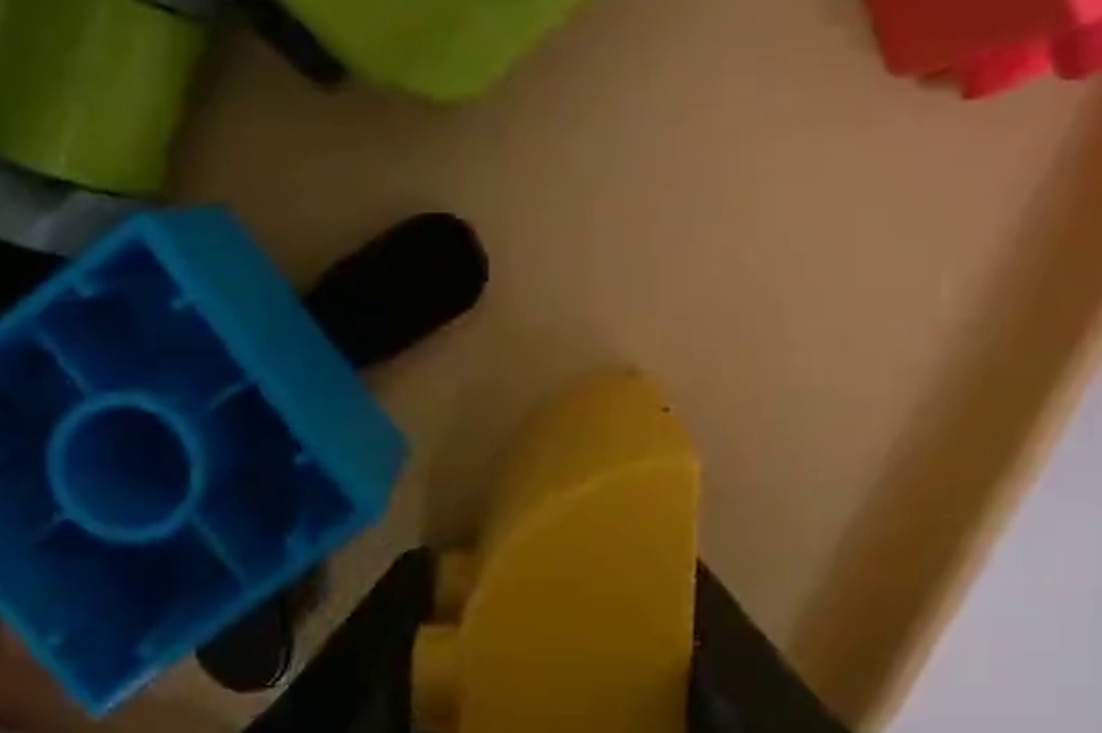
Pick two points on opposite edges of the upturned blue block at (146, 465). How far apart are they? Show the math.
True size ≈ 3.2 cm
Endpoints: (21, 301), (255, 607)
Size in the image = sqrt((255 - 21)^2 + (607 - 301)^2) = 385 px
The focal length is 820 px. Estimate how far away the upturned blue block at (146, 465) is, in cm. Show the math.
Depth = focal length * true size / size in the image = 820 * 3.2 / 385 = 6.8 cm
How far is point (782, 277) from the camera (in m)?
0.10
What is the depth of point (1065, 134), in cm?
9.3
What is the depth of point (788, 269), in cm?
9.5
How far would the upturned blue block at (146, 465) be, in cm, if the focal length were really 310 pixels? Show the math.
Depth = focal length * true size / size in the image = 310 * 3.2 / 385 = 2.6 cm
